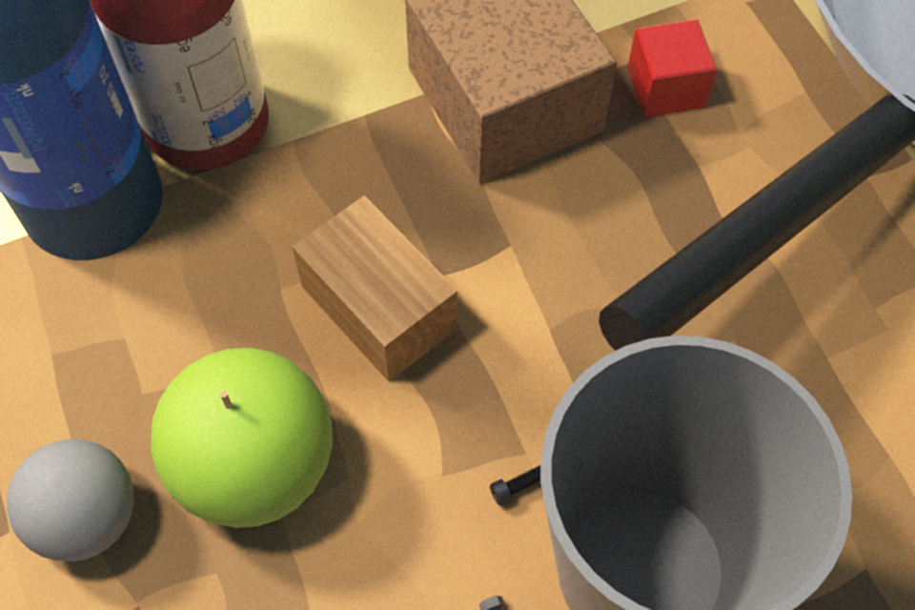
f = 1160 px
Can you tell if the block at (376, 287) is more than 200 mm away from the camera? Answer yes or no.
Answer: Yes.
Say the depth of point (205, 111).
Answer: About 467 mm.
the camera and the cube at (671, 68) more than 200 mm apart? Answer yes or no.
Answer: Yes.
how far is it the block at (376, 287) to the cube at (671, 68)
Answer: About 162 mm.
